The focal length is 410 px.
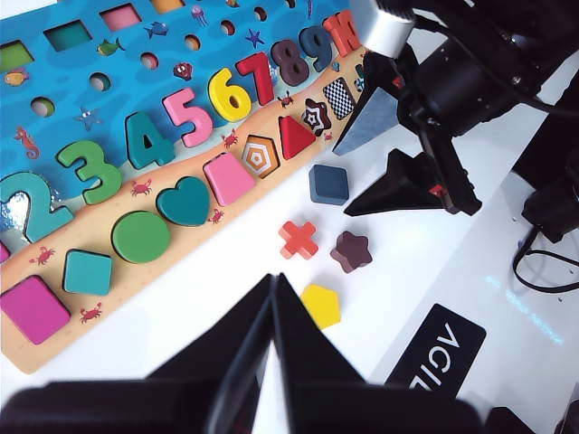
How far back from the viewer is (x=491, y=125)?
1.592 ft

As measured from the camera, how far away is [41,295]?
224 mm

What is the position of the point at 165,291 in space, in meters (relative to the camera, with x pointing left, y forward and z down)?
(0.086, 0.268, 0.048)

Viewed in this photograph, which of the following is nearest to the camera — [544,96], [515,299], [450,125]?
[450,125]

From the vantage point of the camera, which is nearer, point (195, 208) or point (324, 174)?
point (195, 208)

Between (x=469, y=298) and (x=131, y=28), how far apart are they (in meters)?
0.379

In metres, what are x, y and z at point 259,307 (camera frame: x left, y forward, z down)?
(0.009, 0.093, 0.020)

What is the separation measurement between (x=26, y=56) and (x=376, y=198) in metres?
0.232

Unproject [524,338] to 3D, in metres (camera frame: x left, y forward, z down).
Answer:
(-0.235, 0.428, 0.125)

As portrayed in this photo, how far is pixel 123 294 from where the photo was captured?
25.3 cm

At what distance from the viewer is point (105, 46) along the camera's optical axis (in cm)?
26.0

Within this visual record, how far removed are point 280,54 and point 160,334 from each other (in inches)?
9.13

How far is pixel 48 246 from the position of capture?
0.233 meters

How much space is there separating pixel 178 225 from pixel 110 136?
69mm

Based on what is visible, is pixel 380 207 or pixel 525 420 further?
pixel 525 420

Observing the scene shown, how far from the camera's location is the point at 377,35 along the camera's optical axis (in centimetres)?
20.8

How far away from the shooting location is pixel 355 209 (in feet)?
1.012

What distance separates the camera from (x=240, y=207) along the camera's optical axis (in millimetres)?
305

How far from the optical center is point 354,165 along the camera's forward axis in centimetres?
37.5

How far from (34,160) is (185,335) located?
136mm

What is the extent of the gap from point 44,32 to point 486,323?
43.6 cm

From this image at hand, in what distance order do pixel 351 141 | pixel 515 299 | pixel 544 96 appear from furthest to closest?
pixel 544 96 > pixel 515 299 > pixel 351 141

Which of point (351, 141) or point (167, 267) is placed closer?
point (167, 267)
